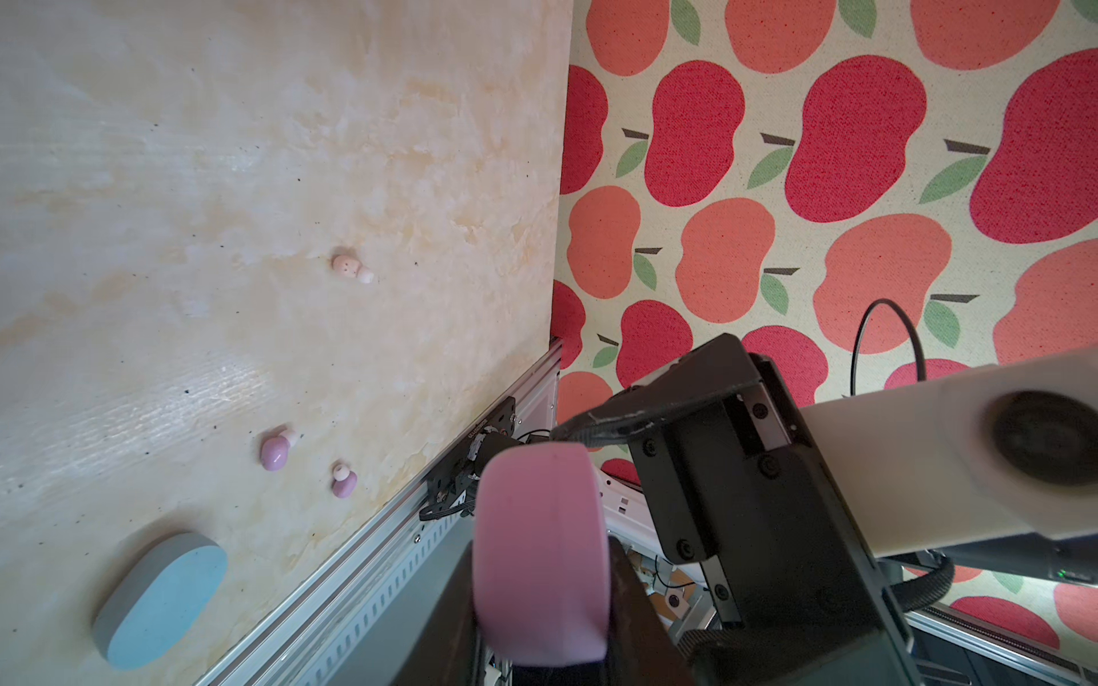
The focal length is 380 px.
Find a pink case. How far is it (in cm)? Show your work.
Pixel: (539, 537)
Edges: (473, 554), (608, 554)
Apparent span = 608 - 473 = 135 px
True span ≈ 2.5 cm
Distance from the camera = focal length · true span / apparent span = 380 · 2.5 / 135 = 7.0 cm
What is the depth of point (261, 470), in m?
0.271
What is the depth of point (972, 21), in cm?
43.9
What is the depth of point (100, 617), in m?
0.200
